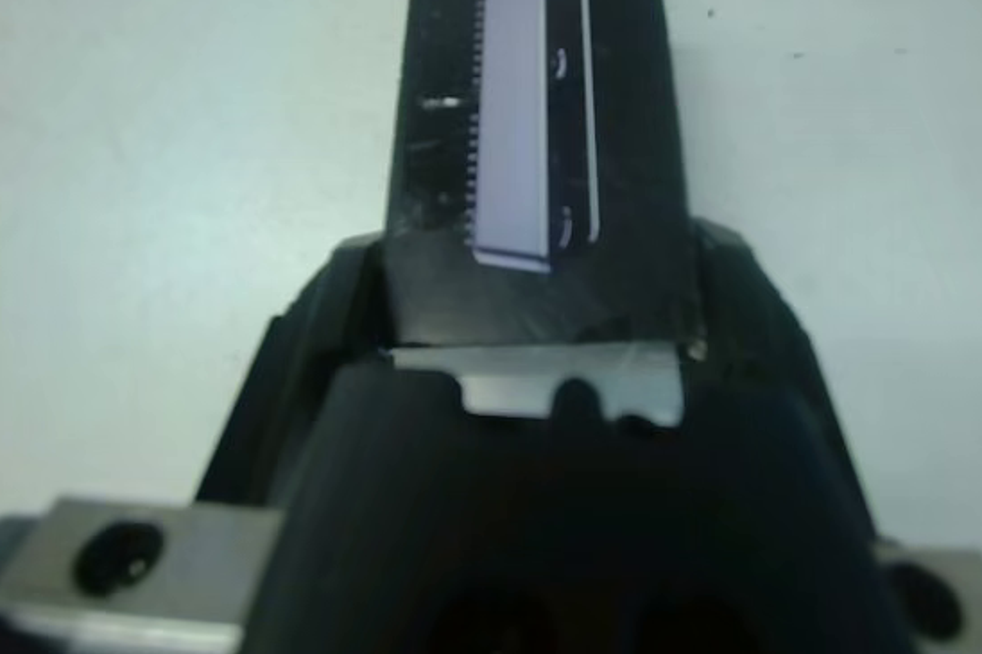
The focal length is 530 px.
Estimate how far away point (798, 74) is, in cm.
17.9
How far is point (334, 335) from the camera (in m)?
0.078
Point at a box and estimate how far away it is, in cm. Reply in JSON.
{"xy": [538, 228], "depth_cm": 9.7}
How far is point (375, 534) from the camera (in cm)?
4.4
